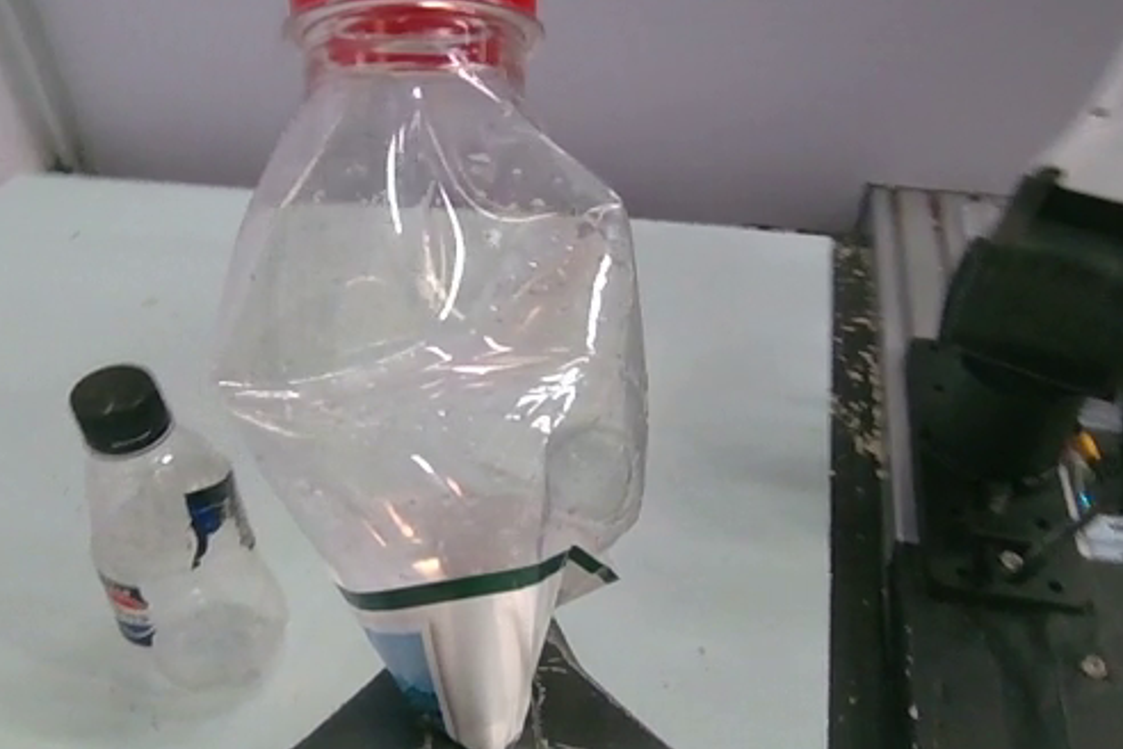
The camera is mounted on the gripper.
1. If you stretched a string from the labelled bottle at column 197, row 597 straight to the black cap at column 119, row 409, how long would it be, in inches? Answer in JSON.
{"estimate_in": 3.3}
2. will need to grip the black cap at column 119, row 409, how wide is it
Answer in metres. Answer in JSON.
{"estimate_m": 0.028}
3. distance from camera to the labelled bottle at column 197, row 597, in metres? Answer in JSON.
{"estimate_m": 0.347}
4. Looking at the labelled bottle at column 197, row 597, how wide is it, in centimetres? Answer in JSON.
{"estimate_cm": 5.8}
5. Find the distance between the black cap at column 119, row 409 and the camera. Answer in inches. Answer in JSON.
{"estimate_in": 11.8}
